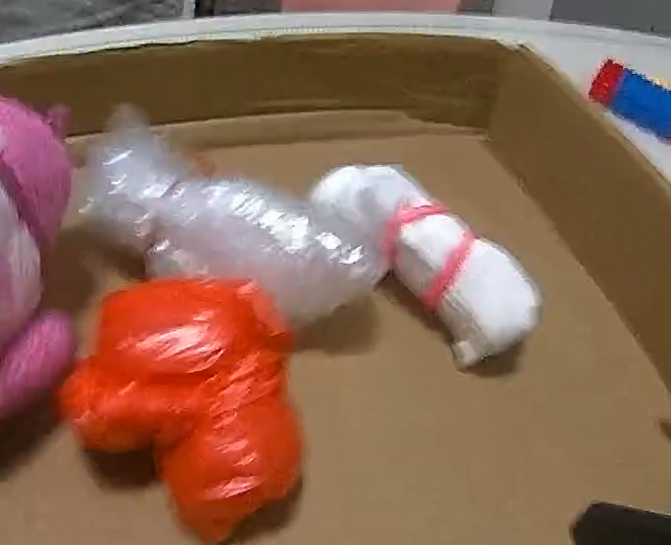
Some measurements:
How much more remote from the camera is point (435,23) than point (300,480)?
Approximately 23.8 cm

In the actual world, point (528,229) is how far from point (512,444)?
Approximately 9.8 cm

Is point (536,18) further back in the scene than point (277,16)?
Yes

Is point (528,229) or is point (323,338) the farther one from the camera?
Point (528,229)

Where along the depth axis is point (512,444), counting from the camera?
Approximately 19.0 cm

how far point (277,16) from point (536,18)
Approximately 114.6 cm

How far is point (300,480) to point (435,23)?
Approximately 31.4 cm

